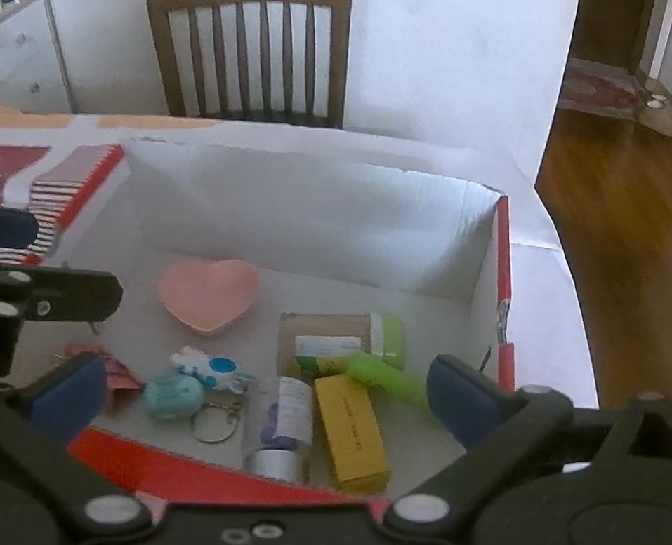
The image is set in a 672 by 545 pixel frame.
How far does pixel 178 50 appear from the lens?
1.09m

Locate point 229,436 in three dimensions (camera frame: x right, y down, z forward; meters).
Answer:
(-0.065, 0.104, 0.314)

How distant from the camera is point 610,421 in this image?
0.08m

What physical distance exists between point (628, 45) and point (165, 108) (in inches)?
101.16

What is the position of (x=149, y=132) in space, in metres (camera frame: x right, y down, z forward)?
(-0.210, -0.159, 0.553)

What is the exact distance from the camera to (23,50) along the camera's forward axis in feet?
3.21

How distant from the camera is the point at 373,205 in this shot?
35.3 centimetres

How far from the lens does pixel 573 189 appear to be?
1.78 metres

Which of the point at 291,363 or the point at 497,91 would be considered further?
the point at 497,91

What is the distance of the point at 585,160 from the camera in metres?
1.91

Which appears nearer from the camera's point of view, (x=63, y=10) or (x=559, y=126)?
(x=63, y=10)

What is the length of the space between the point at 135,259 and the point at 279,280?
119mm

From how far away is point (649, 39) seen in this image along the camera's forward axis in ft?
7.58

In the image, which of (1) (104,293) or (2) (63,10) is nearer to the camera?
(1) (104,293)

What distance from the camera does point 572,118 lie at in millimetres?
2146

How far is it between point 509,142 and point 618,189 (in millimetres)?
840

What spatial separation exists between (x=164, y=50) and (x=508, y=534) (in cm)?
119.4
